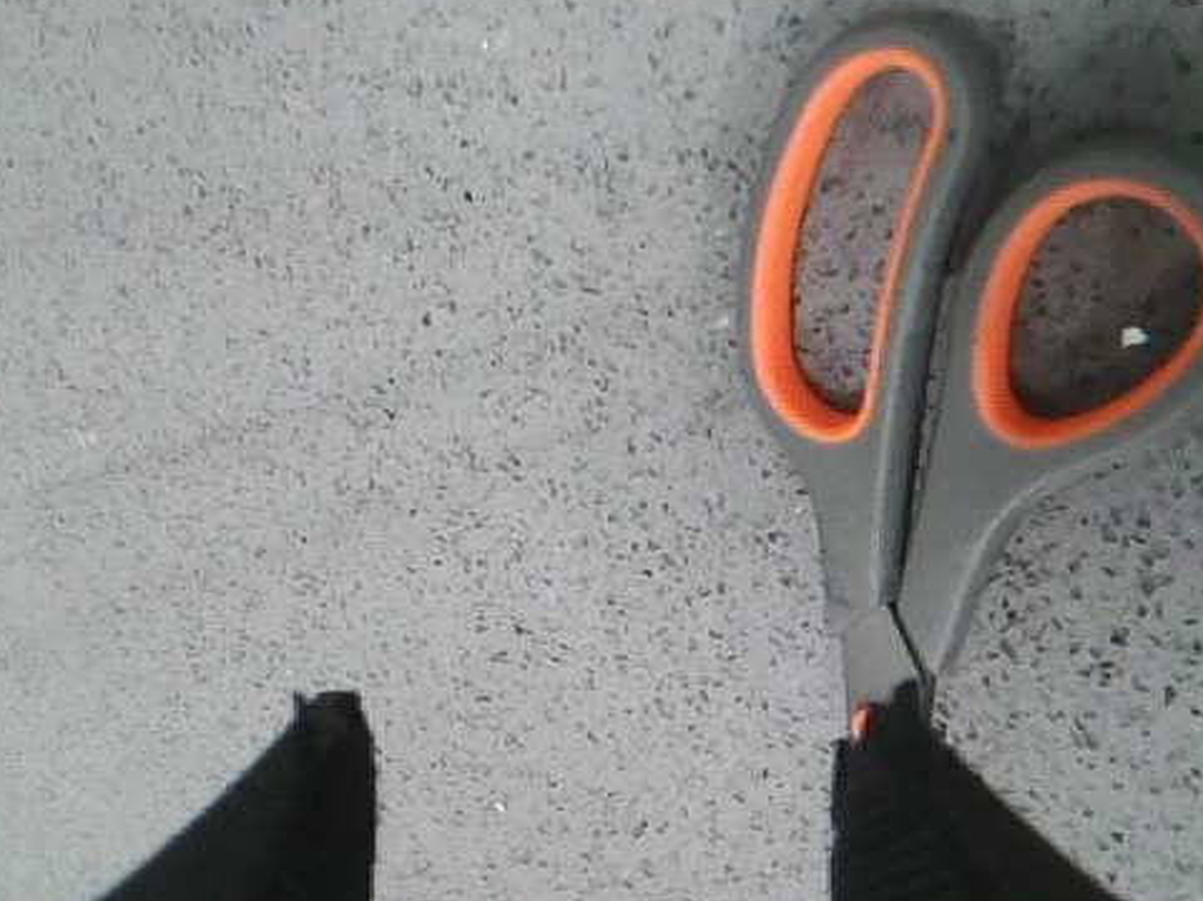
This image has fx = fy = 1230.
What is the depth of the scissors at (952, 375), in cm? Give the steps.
Actual size ~ 6.6 cm
Edge pixels: (755, 200), (1066, 477)
Size in the image = sqrt((1066 - 755)**2 + (477 - 200)**2) = 416 px
Depth = focal length * actual size / size in the image = 1230 * 6.6 / 416 = 19.5 cm
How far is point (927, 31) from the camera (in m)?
0.180
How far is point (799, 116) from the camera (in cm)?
19.6
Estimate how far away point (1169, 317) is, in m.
0.181
